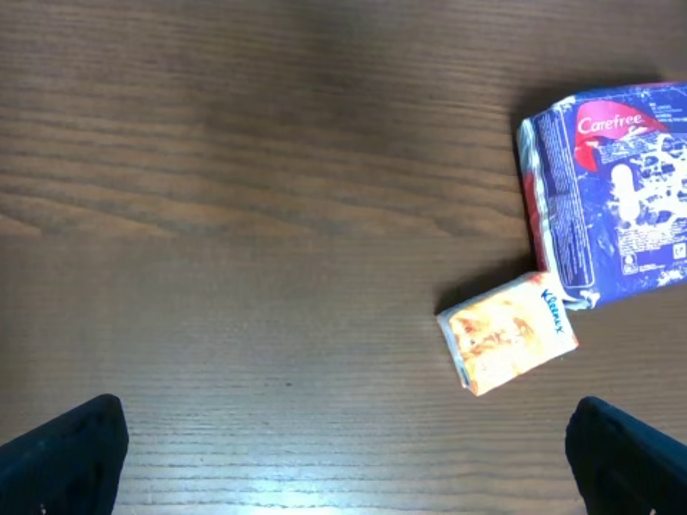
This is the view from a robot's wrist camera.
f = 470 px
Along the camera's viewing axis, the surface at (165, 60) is 11.6 in out.
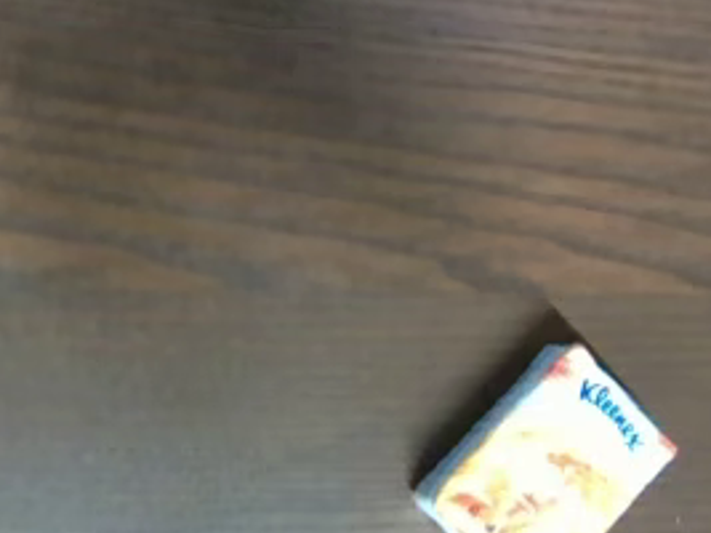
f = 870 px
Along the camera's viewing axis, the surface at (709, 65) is 14.0 in out.
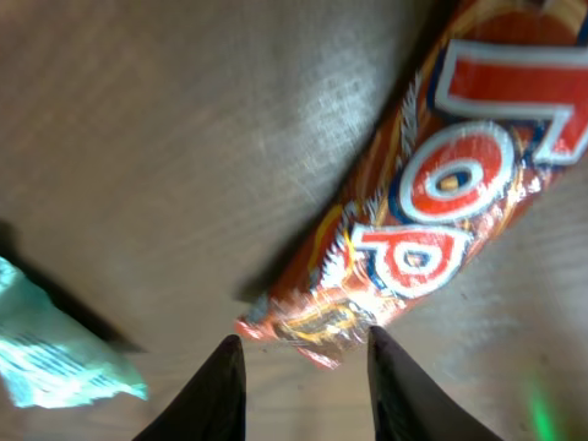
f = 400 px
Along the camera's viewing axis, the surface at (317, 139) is 4.4 in out.
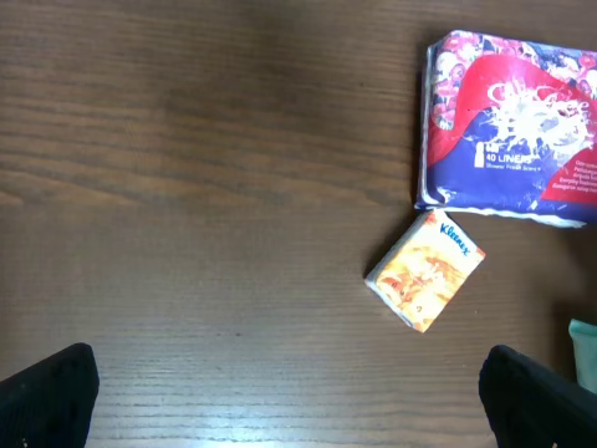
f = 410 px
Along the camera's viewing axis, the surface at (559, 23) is 14.1 in out.
